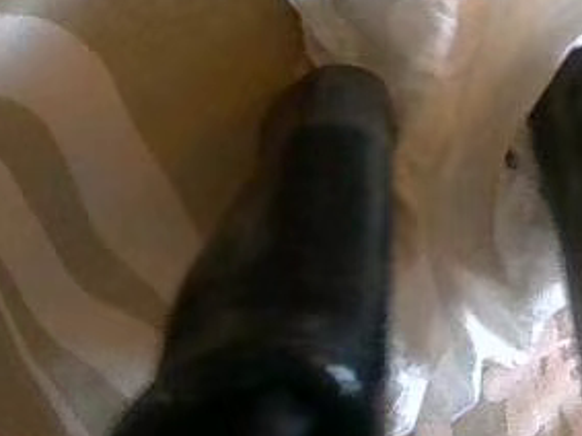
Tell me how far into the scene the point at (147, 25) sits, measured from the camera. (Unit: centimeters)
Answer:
9.2 centimetres
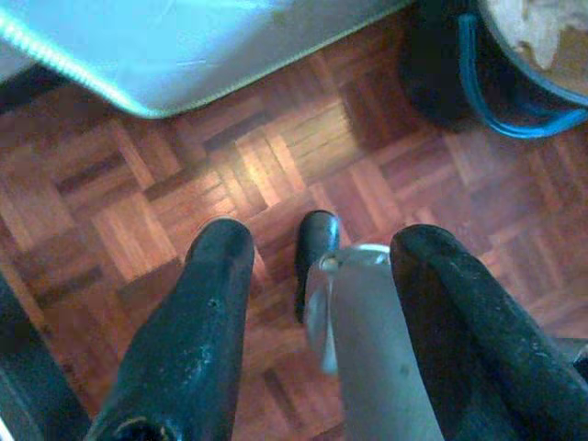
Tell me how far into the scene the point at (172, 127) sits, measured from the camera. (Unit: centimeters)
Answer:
62.2 centimetres
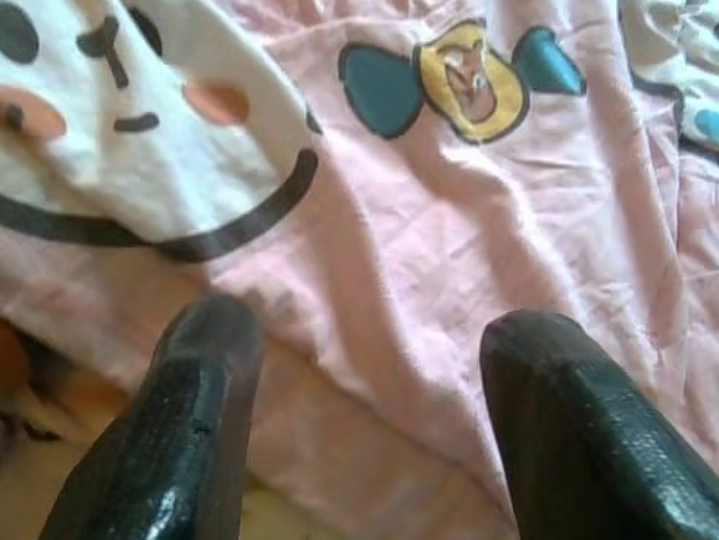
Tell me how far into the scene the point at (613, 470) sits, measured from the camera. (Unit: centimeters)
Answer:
6.2 centimetres
